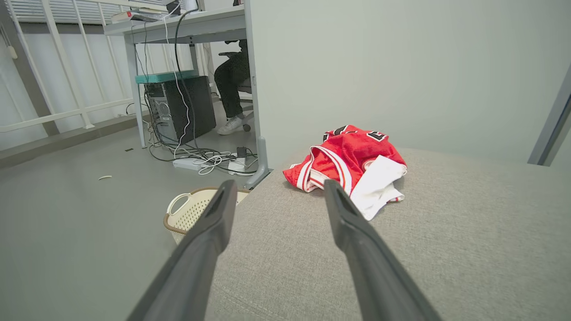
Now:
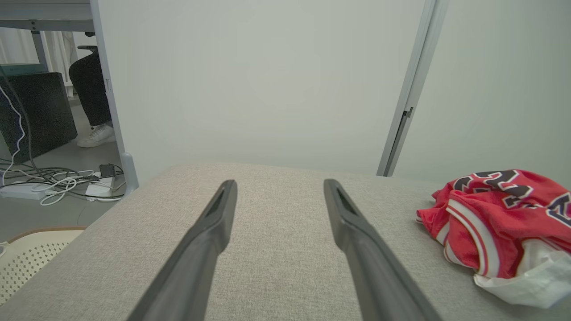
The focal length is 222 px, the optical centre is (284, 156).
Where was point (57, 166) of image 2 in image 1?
[205, 147]
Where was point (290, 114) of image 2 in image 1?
[417, 98]
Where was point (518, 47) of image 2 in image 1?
out of view
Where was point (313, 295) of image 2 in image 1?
[477, 250]
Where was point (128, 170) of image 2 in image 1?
[261, 151]
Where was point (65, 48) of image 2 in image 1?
[204, 57]
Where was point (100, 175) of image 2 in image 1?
[236, 155]
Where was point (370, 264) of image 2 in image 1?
on the gripper
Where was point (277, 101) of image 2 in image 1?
[404, 86]
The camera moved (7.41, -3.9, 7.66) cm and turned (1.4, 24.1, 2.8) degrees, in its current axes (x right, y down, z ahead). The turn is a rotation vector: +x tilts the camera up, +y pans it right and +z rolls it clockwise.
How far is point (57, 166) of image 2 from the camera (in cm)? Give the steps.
Same point in image 1: (205, 147)
Lens distortion: too large to triangulate
Depth by eye ~ 123.5 cm
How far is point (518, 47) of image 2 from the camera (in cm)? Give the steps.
Same point in image 1: out of view, so can't triangulate
Depth by eye ~ 63.9 cm
